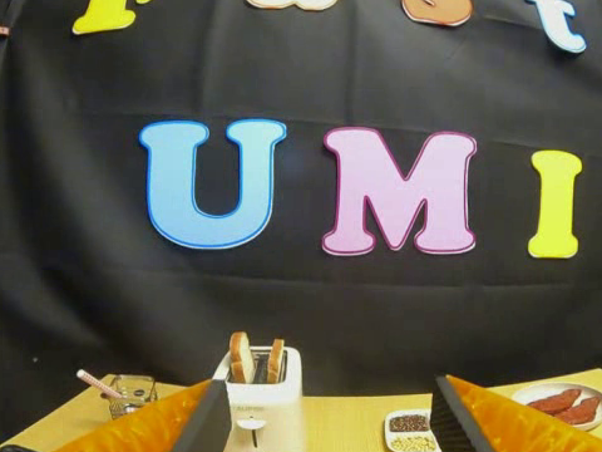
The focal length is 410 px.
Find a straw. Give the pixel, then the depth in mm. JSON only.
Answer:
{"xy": [98, 384], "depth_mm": 534}

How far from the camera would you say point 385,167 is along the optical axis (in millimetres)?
840

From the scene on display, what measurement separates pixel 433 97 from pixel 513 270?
50.1cm

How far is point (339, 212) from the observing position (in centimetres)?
83.2

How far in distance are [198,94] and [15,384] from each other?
933 mm

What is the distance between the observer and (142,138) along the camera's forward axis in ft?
2.687

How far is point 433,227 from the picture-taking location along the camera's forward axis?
848 millimetres

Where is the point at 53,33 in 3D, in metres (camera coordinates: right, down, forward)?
(-0.657, -0.558, 0.810)

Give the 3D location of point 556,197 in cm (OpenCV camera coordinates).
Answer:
(63.4, -7.8, 88.4)

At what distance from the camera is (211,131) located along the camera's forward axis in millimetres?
830

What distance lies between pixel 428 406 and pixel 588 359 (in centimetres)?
60.3

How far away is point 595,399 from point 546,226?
1.639 ft

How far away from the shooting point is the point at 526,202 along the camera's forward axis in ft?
2.872

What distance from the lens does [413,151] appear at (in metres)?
0.854

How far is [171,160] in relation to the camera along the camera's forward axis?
0.820 meters
